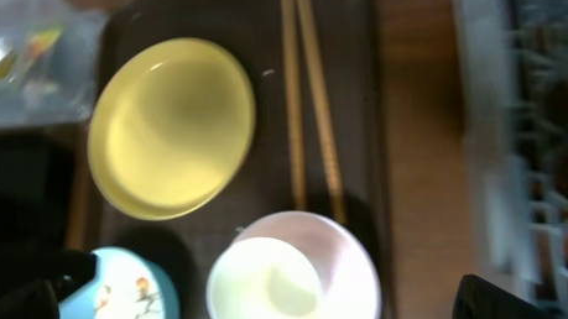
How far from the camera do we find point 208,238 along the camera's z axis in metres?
0.370

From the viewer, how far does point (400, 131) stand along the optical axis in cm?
34.8

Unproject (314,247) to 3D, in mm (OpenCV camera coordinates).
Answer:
(22, 66, 304)

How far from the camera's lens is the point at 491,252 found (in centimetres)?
26.2

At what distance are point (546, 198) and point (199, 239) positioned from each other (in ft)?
0.910

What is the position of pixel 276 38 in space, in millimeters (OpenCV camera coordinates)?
(-8, -119, 398)

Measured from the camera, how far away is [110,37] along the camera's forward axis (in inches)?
17.98

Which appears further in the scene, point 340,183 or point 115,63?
point 115,63

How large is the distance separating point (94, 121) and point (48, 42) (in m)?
0.092

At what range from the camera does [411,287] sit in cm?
31.9

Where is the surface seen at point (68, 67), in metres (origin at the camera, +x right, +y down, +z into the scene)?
(-0.242, -0.104, 0.431)

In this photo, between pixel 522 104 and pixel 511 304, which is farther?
pixel 522 104

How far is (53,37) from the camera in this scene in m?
0.402

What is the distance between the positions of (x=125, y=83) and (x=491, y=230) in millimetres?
366

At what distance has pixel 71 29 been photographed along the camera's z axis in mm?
431

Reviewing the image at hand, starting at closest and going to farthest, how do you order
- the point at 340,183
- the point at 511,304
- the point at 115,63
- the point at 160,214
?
the point at 511,304 < the point at 340,183 < the point at 160,214 < the point at 115,63

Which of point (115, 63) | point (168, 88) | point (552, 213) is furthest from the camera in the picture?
point (115, 63)

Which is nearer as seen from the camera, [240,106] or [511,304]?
[511,304]

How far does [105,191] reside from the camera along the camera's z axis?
1.283 feet

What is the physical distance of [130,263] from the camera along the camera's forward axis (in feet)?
1.186

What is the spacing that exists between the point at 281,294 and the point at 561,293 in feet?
0.646

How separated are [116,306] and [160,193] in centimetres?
11.6

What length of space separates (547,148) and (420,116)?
0.091m
